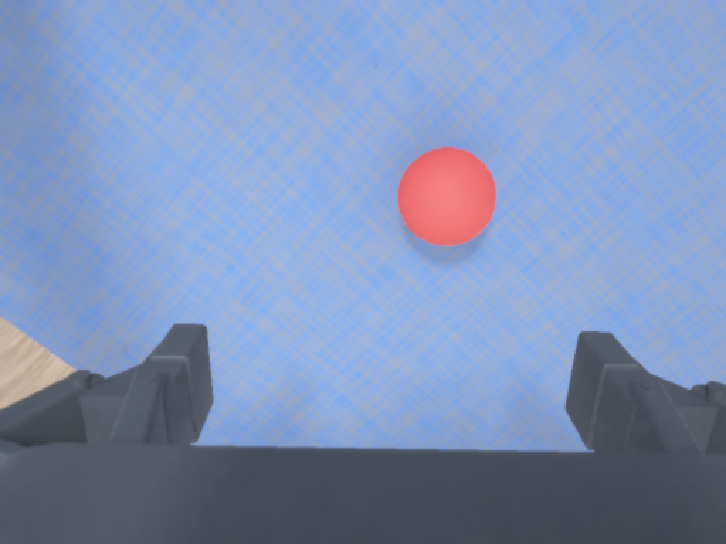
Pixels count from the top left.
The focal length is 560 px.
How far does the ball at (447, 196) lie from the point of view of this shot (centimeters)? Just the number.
22.7
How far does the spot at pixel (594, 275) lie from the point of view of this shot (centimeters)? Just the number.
28.4
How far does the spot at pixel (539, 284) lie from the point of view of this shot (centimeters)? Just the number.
28.6
